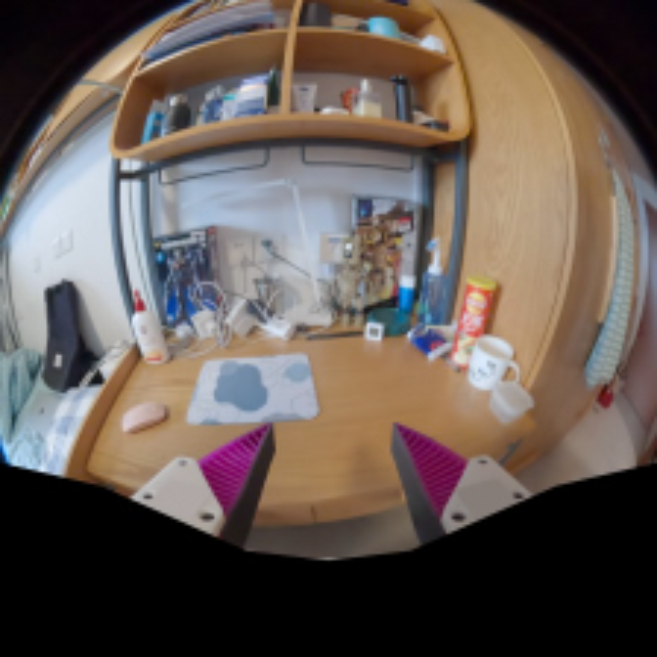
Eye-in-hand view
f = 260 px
Input: Is the surface at [391, 274] or is the surface at [309, 479] the farther one from the camera? Reply in plain English.
Output: Seen from the camera, of the surface at [391, 274] and the surface at [309, 479] the further one is the surface at [391, 274].
Input: Where along the depth axis is the surface at [283, 244], counting from the camera? Reply in plain English.
Output: From the lens, the surface at [283, 244] is about 756 millimetres away.
Input: How far away from the viewer does the surface at [318, 274] sit? Reply in plain English.
Output: The depth of the surface at [318, 274] is 763 millimetres.
Input: What distance is there between the surface at [391, 274] and the surface at [118, 306]? Reply in plain English.
Output: Taking depth into account, the surface at [391, 274] and the surface at [118, 306] are 1022 millimetres apart.
Input: For this image, determine the depth of the surface at [268, 324]. Reply in plain English.
Output: The surface at [268, 324] has a depth from the camera of 699 millimetres.
Input: Next: the surface at [118, 306] or the surface at [426, 168], which is closer to the camera? Reply in plain English.
Output: Between the surface at [118, 306] and the surface at [426, 168], the lens is nearest to the surface at [426, 168].
Input: How long would a straight line from the surface at [283, 244] to the surface at [318, 274] be? Reply in plain English.
Output: The direct distance between the surface at [283, 244] and the surface at [318, 274] works out to 145 millimetres.
Input: Find the real distance, not the image one, between the surface at [426, 168] and the surface at [309, 479]. Reply in plain English.
Output: Measured in 3D, the distance from the surface at [426, 168] to the surface at [309, 479] is 853 millimetres.
